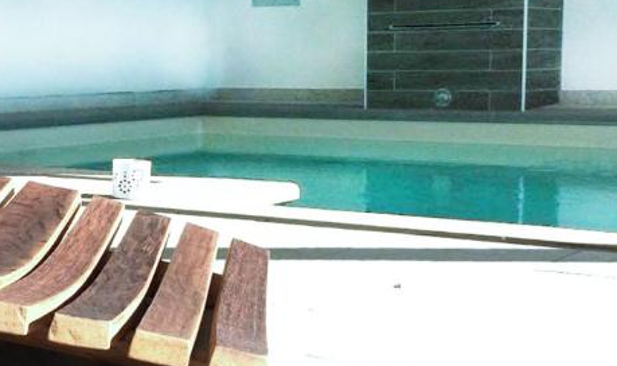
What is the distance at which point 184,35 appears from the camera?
10.7 metres

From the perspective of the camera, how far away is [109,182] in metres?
4.69

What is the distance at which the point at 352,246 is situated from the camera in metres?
3.15

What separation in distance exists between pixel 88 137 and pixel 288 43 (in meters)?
3.08

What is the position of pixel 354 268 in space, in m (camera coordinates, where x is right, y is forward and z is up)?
(0.12, 2.87, -0.23)

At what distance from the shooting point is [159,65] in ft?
34.1

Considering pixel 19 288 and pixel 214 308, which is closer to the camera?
pixel 19 288

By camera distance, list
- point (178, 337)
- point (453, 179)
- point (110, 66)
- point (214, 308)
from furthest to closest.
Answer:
point (110, 66), point (453, 179), point (214, 308), point (178, 337)

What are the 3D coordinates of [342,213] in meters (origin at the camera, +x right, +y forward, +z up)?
(0.11, 3.69, -0.10)

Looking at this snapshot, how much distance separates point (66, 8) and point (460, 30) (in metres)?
3.62

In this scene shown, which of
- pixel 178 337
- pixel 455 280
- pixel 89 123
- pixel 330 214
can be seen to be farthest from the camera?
pixel 89 123

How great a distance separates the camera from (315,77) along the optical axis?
10520 millimetres

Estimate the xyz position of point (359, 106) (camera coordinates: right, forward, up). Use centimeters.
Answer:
(46, 965, 71)

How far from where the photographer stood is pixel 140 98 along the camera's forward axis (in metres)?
10.1

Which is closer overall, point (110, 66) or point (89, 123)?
point (89, 123)

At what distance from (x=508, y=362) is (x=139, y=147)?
648 cm

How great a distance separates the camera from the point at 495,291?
2636mm

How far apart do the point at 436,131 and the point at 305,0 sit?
2.84 meters

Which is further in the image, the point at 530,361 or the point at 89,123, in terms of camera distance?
the point at 89,123

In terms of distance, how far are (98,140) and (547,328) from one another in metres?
6.42

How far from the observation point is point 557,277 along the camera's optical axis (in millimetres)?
2788

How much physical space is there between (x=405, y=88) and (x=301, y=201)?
3542 millimetres

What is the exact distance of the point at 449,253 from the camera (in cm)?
306
